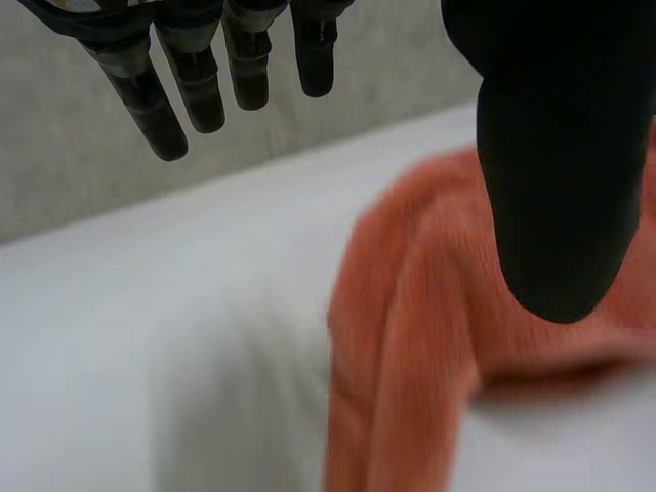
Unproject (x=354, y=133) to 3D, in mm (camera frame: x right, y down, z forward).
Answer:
(50, -229, 798)

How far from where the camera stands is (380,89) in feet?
2.58

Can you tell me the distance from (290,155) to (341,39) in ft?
0.73

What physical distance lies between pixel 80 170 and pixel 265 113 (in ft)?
1.02

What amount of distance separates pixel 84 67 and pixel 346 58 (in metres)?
0.42

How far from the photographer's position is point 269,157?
736mm

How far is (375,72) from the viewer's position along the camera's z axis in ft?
2.51

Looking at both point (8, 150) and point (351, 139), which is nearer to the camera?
point (8, 150)

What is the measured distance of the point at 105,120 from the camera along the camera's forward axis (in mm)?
608

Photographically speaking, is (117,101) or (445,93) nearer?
(117,101)

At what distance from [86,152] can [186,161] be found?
146 mm

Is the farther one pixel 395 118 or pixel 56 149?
pixel 395 118

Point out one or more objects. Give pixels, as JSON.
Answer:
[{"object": "towel", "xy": [410, 339]}]

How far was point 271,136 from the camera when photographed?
0.72 m

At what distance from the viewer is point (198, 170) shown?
693 mm

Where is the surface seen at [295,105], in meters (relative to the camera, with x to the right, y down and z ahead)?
(-0.060, -0.259, 0.720)

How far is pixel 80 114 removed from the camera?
0.59 meters

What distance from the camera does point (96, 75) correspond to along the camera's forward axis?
0.58 meters
